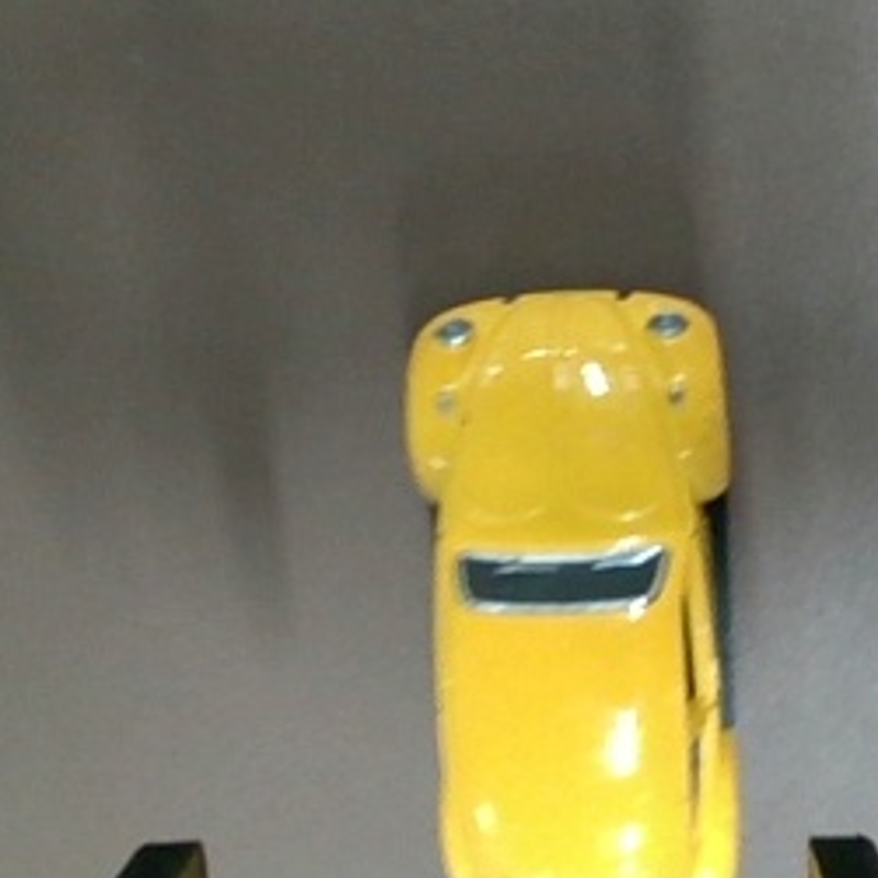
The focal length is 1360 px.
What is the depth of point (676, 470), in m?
0.172
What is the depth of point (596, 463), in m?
0.167
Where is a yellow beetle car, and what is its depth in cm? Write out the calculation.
Pixel: (564, 411)
Edges: (435, 639), (721, 615)
Span in pixels = √((721 − 435)² + (639 − 615)²) = 287 px
Actual span ≈ 3.7 cm
Depth = focal length × actual span / span in pixels = 1360 × 3.7 / 287 = 17.5 cm
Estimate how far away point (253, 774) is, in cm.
22.3
